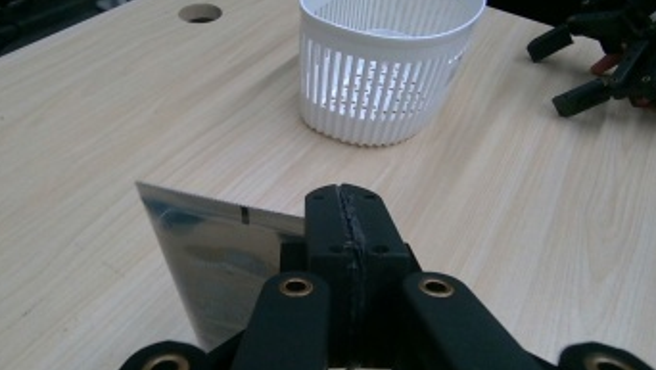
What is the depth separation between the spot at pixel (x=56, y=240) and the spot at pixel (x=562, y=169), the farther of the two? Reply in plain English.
In this image, the spot at pixel (x=562, y=169) is behind the spot at pixel (x=56, y=240) by roughly 9.7 centimetres.

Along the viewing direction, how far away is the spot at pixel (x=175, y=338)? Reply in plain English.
The spot at pixel (x=175, y=338) appears at a camera distance of 22.5 centimetres.

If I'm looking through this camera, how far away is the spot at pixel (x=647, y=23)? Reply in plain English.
The estimated depth of the spot at pixel (x=647, y=23) from the camera is 37.0 centimetres.

